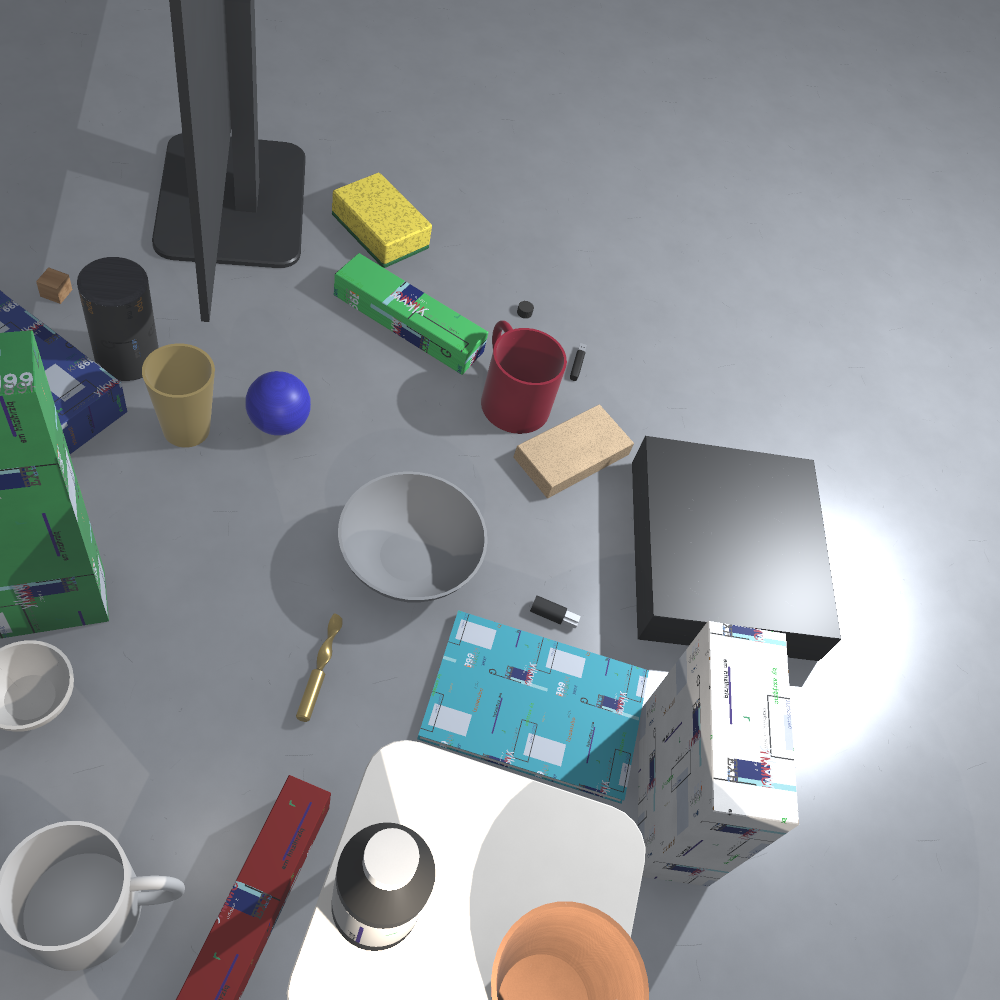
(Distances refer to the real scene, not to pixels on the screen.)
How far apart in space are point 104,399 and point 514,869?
2.068 ft

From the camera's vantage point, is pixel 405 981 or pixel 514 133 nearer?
pixel 405 981

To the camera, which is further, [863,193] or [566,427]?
[863,193]

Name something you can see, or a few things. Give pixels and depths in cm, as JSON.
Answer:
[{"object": "book", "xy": [536, 707], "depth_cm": 95.7}, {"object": "box", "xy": [730, 545], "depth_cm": 104.4}]

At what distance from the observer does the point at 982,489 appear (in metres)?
1.217

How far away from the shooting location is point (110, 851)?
31.84 inches

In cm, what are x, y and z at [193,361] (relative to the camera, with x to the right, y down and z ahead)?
(-30.5, -13.8, 102.3)

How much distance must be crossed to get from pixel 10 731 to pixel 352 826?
37.4 centimetres

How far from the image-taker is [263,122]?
4.433ft

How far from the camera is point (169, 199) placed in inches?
48.49

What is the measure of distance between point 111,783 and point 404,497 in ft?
1.241

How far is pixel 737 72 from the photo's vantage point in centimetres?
160.7

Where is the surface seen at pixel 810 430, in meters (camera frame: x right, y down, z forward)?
(0.369, -0.083, 1.221)

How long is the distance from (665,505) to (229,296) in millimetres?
550

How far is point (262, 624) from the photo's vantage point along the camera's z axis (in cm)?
96.6

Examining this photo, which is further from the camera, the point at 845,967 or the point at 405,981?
the point at 845,967

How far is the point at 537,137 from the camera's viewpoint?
1433mm

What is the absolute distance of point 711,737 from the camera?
2.524ft
